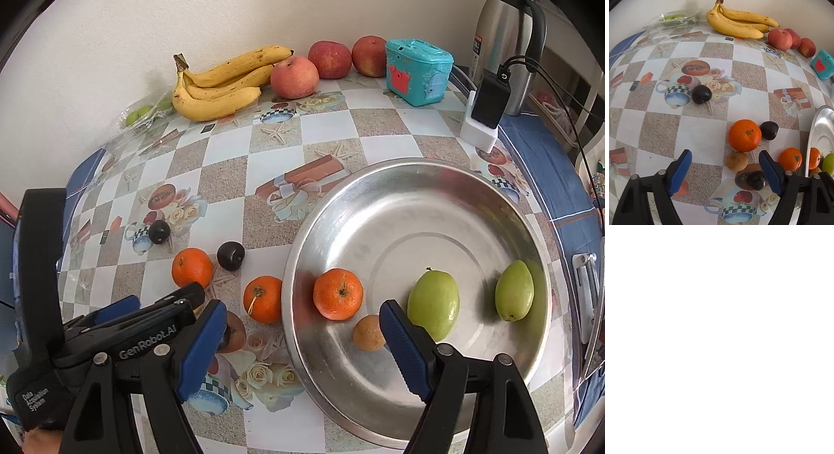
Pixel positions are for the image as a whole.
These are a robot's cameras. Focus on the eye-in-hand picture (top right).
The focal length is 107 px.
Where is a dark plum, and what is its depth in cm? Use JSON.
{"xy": [702, 94], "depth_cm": 13.4}
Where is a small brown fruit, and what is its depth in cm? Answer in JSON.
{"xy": [736, 161], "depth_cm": 11.4}
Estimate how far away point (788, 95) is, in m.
0.172
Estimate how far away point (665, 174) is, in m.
0.064
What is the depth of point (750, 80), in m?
0.171
